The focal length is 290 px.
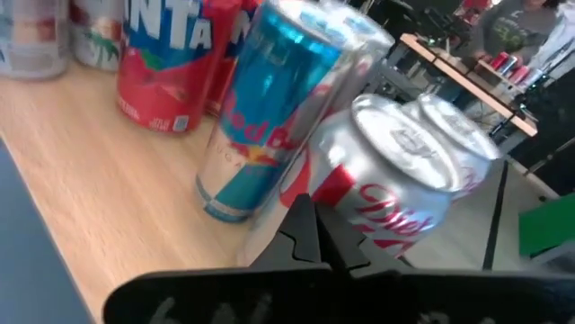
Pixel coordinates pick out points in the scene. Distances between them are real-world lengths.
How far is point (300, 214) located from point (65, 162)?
161 mm

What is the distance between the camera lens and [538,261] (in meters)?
2.26

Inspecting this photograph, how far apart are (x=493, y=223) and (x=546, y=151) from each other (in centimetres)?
176.2

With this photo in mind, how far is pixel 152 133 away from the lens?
21.7 centimetres

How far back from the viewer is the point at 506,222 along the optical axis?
252.5 cm

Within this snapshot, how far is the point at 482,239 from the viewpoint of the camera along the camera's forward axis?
213.7 centimetres

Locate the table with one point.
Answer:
(469, 80)

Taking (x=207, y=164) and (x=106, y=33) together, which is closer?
(x=207, y=164)

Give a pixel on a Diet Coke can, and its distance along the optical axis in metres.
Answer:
[394, 180], 0.099 metres

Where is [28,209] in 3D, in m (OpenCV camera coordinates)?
(-0.136, 0.024, 0.148)

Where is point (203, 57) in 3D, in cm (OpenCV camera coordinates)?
(-5.6, -6.7, 18.2)

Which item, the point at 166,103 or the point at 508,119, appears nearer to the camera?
the point at 166,103

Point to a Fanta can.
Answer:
(166, 62)

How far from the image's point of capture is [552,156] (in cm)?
336.2

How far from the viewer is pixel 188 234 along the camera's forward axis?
173 mm

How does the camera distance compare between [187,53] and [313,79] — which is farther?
[187,53]

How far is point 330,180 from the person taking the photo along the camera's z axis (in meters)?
0.11

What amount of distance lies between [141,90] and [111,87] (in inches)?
2.47

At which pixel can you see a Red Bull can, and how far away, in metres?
(269, 99), 0.142 metres

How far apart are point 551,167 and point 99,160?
4521 mm

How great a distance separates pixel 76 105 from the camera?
0.20 meters
